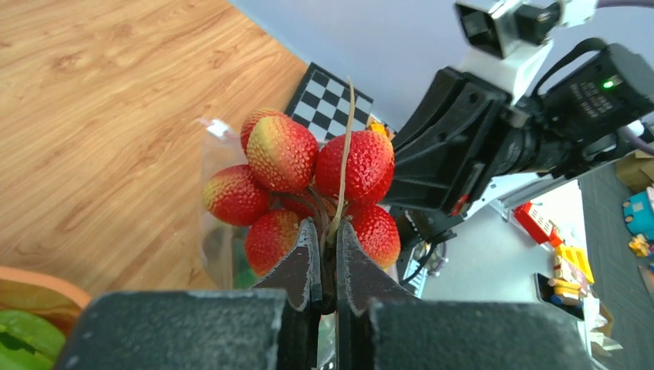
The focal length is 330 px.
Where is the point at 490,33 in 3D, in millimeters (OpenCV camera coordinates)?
(107, -104, 223)

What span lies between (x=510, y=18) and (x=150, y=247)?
46.0 centimetres

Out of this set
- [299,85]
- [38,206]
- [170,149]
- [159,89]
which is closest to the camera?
[38,206]

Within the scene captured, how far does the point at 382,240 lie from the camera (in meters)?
0.170

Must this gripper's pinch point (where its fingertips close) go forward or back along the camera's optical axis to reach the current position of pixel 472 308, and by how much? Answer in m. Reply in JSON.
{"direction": "back", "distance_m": 0.116}

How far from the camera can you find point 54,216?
40.3cm

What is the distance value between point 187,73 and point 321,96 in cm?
25.1

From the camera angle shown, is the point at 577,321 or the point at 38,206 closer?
the point at 38,206

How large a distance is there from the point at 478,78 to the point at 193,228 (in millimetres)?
407

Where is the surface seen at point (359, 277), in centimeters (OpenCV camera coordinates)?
(0.7, 2.3, 8.5)

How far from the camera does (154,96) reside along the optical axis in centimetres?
54.0

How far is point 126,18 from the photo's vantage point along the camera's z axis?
1.918 ft

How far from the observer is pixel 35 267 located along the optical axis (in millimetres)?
373

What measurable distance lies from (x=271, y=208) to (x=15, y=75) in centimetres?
52.2

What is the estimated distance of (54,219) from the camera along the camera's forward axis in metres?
0.402

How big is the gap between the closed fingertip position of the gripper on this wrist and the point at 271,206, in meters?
0.043

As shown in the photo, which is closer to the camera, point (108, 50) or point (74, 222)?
point (74, 222)

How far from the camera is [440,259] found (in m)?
0.658

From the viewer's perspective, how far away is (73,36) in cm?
52.2

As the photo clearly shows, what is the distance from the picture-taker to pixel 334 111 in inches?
26.23

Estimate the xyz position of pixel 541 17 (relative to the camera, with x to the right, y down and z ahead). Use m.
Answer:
(0.126, -0.103, 0.199)

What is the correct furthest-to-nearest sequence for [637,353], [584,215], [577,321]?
[584,215] → [637,353] → [577,321]

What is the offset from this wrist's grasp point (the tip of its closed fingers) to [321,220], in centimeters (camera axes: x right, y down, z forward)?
(-0.4, -0.2, 0.9)

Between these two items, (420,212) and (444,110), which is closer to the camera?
(444,110)

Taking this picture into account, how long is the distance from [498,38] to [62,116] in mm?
544

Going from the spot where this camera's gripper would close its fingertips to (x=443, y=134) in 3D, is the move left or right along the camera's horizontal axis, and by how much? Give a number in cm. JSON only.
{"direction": "right", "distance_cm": 8.0}

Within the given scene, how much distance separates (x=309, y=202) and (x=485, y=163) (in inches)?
5.97
